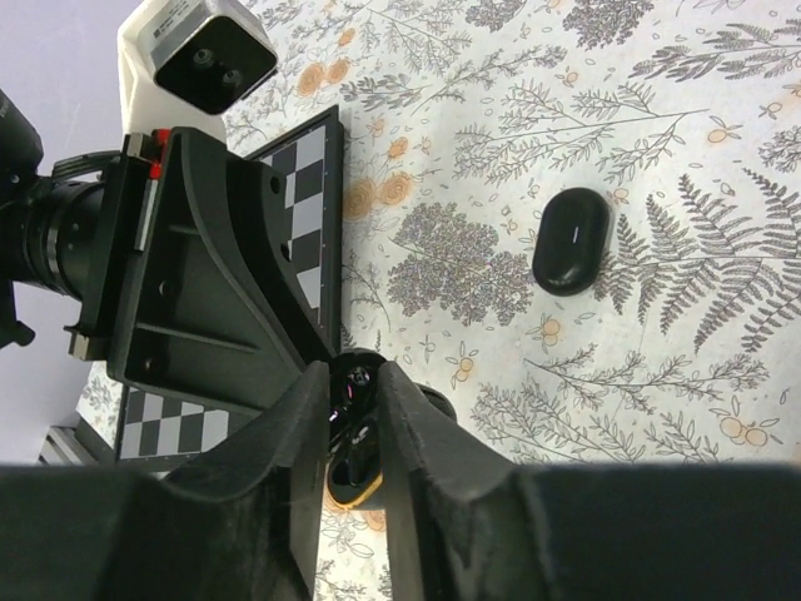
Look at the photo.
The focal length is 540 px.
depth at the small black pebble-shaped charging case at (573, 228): 31.6 cm
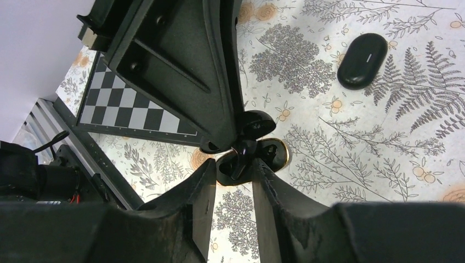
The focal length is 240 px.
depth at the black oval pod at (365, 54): 25.6 cm
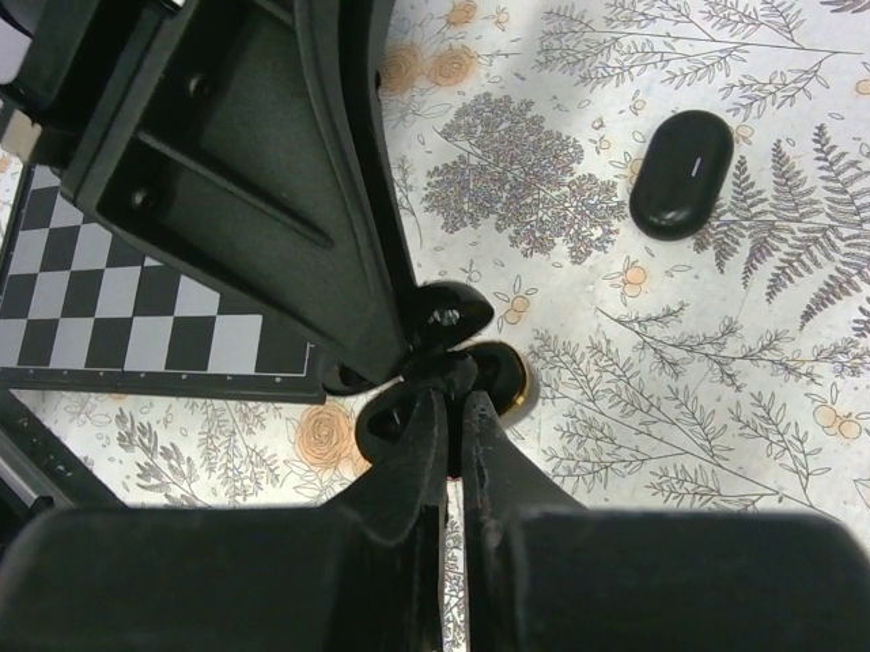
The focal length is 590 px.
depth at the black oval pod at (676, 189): 27.8 cm
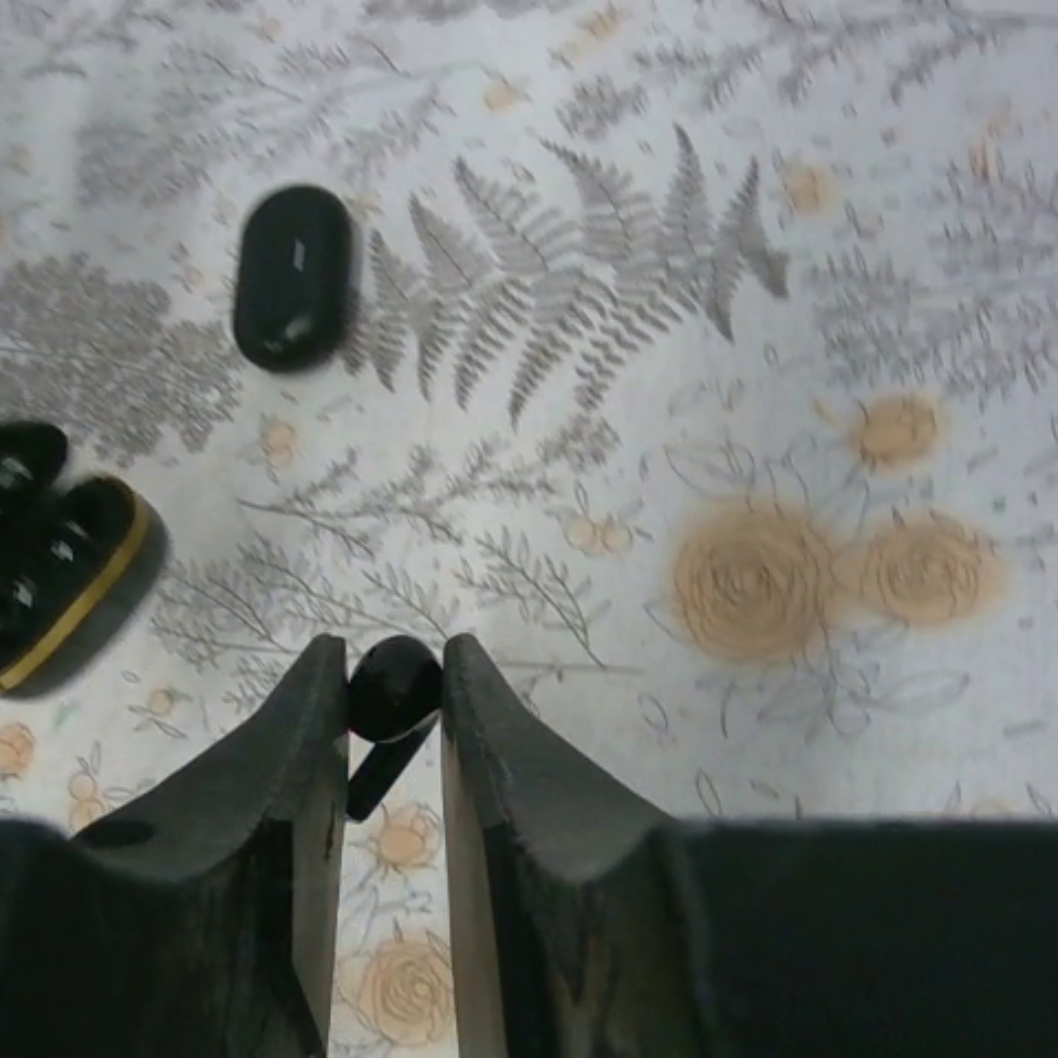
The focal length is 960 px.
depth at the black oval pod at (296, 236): 31.0 cm
